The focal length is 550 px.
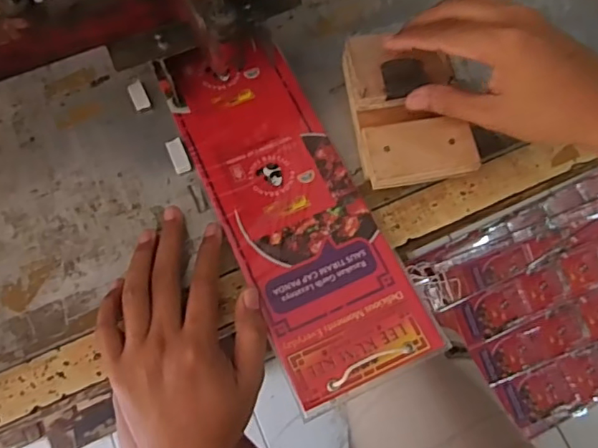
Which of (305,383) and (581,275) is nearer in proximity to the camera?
(305,383)

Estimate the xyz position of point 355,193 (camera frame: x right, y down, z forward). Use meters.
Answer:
(0.043, -0.023, 0.417)

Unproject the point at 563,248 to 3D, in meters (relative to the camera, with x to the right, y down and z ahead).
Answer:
(0.623, 0.058, 1.287)

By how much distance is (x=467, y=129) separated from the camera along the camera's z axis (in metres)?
0.40

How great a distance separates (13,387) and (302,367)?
0.647ft

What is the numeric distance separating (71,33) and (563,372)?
124.0 cm

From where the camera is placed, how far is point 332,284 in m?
0.39

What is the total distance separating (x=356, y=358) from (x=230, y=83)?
0.805 feet

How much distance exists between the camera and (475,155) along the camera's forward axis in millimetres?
395

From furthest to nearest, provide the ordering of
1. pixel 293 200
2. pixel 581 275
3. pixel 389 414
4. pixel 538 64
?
1. pixel 581 275
2. pixel 389 414
3. pixel 293 200
4. pixel 538 64

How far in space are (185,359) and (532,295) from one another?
1.09m

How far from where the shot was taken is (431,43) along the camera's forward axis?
1.242 ft

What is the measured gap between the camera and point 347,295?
0.39 metres

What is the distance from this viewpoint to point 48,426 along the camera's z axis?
1.21m

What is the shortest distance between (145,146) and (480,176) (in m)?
0.27

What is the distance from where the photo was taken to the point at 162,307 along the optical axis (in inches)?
14.34

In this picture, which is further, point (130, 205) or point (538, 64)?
point (130, 205)

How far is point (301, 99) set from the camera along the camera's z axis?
450 millimetres

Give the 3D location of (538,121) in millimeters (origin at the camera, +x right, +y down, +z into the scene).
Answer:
(159, -68, 364)

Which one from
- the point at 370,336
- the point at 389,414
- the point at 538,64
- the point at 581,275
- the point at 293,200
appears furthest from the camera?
the point at 581,275

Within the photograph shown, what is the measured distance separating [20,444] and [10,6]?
1133 millimetres

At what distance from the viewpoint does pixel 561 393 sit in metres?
1.23

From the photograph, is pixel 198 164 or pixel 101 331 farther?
pixel 198 164
